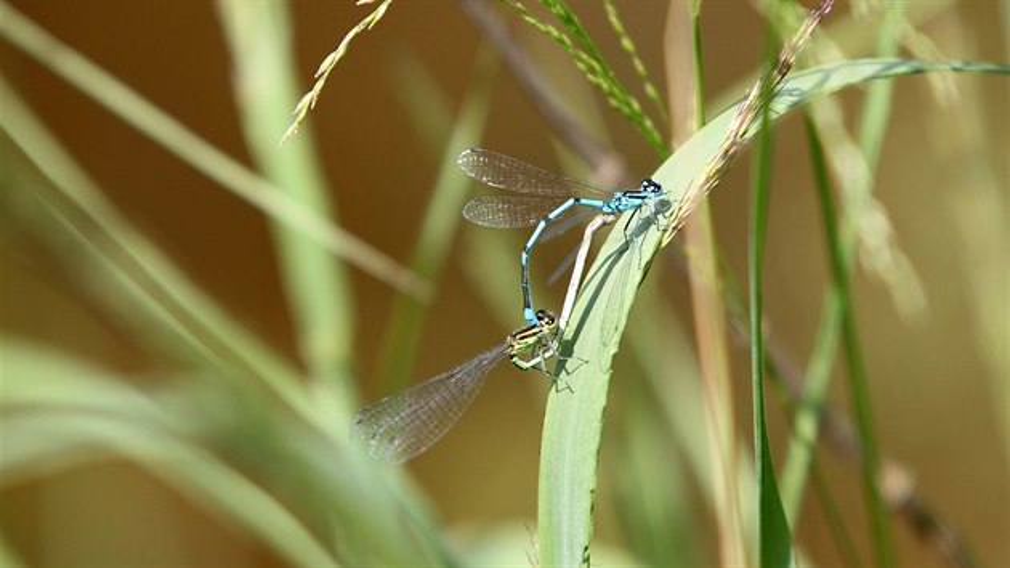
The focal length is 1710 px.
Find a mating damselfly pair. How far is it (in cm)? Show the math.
Location: (542, 328)
Opposite edges: (395, 459), (574, 180)
Apparent size = sqrt((574 - 395)^2 + (459 - 180)^2) = 331 px
True size ≈ 4.3 cm
Distance = focal length * true size / apparent size = 1710 * 4.3 / 331 = 22.2 cm
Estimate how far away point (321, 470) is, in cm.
22.2
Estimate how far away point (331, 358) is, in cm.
24.8
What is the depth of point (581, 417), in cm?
16.5
